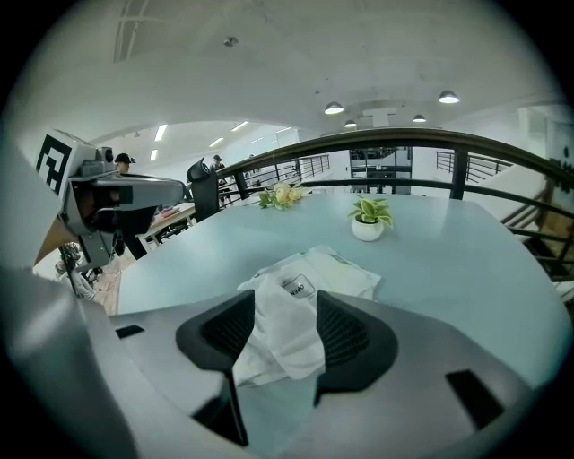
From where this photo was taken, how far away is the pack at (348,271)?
15.3 cm
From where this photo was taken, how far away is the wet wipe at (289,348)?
9.0 cm
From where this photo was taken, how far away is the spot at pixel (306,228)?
34.3 cm
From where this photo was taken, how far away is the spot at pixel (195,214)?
124.3 cm
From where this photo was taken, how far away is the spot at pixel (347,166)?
598.8 cm
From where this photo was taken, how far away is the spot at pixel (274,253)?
27.2 cm
